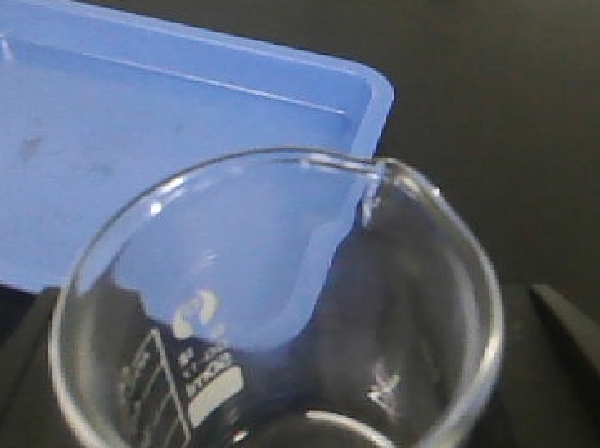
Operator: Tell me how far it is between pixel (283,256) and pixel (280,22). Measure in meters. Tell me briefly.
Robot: Roughly 0.551 meters in a straight line.
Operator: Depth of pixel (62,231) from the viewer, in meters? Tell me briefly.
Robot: About 0.457 meters.
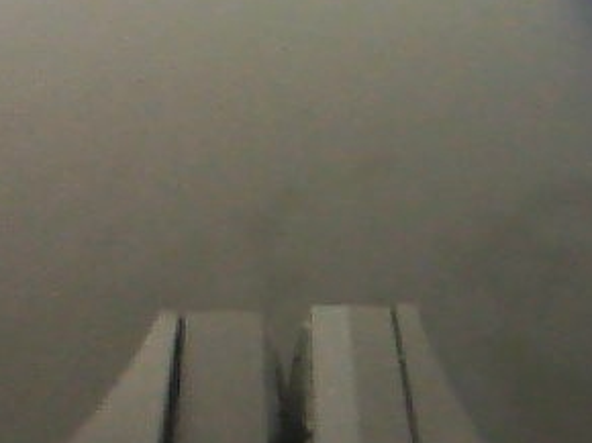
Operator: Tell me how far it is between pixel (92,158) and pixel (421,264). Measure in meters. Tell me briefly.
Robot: Roughly 0.135 meters in a straight line.
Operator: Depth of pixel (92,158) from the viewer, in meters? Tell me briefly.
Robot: About 0.372 meters.
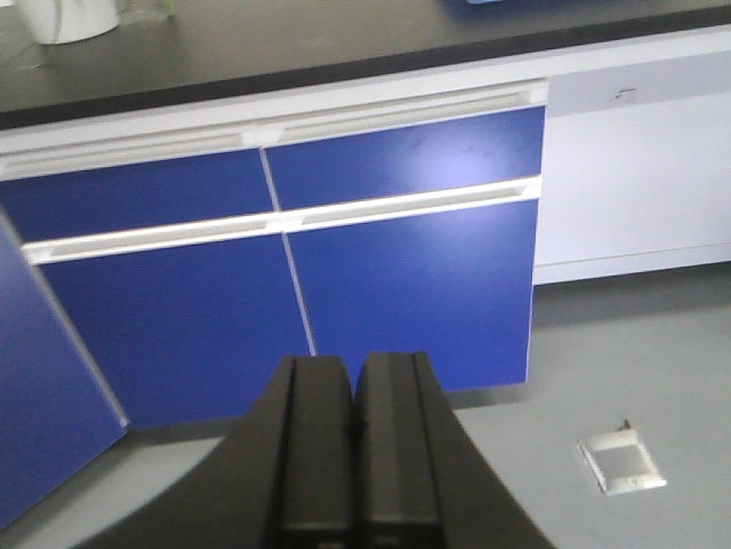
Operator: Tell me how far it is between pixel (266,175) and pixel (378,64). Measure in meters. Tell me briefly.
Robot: Roughly 0.225 meters in a straight line.
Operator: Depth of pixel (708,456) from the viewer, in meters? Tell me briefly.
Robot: About 1.010 meters.
